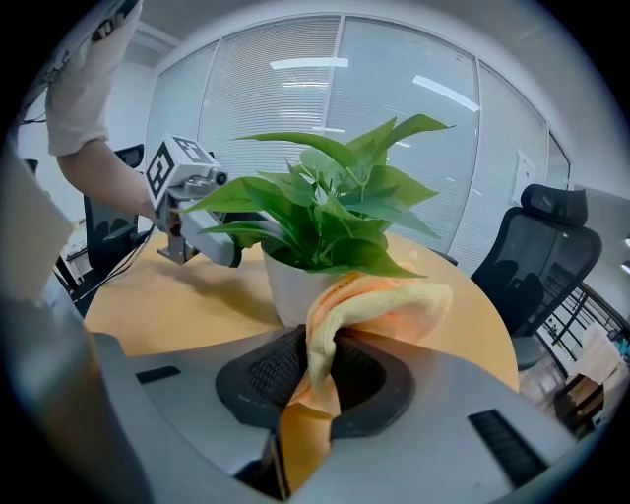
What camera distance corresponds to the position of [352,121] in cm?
74.2

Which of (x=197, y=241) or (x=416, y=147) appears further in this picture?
(x=416, y=147)

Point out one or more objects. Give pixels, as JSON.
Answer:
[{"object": "orange cloth", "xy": [330, 325]}]

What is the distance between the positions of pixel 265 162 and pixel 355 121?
664mm

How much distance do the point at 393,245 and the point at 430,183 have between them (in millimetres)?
699

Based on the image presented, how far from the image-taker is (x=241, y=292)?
21.2 cm

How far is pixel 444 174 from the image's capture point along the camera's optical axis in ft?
2.483

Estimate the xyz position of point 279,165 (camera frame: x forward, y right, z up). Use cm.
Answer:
(92.6, -25.9, 59.3)

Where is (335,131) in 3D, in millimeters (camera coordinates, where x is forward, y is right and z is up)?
(786, 117, 762)

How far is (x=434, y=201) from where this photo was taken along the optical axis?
33.24 inches

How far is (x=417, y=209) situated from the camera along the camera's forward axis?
89.1 cm

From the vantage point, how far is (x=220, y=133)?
0.871 meters

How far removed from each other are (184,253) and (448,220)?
1.375 meters

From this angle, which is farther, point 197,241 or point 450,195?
point 450,195

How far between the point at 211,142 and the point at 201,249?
1.410 m

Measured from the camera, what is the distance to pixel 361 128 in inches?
29.57

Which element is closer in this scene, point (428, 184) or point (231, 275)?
point (231, 275)

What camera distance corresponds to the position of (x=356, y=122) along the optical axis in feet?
2.431
